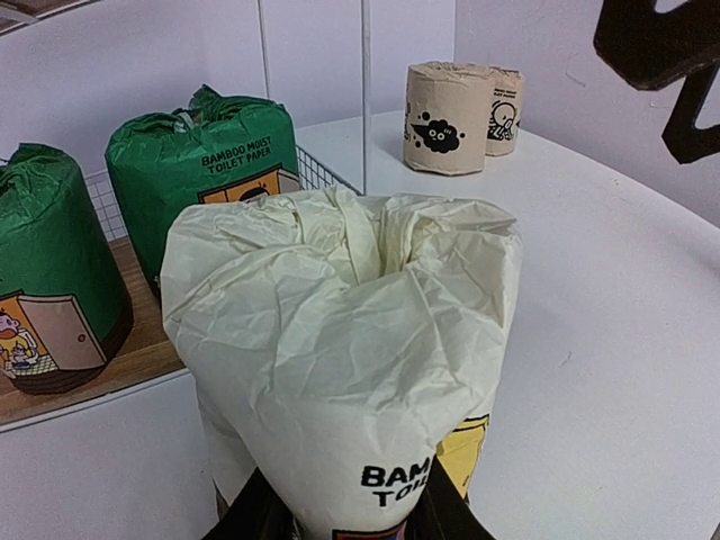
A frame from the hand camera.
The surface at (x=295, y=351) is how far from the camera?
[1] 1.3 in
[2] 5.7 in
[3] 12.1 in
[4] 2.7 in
4
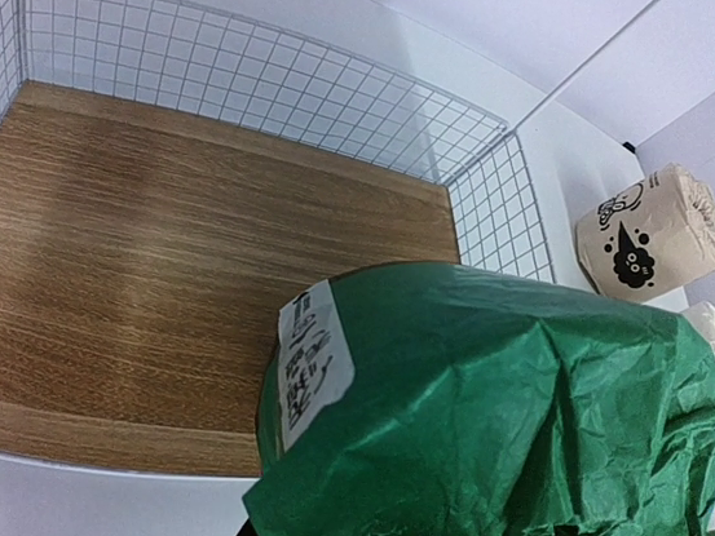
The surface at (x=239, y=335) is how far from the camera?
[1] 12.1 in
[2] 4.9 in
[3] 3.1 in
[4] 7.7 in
4
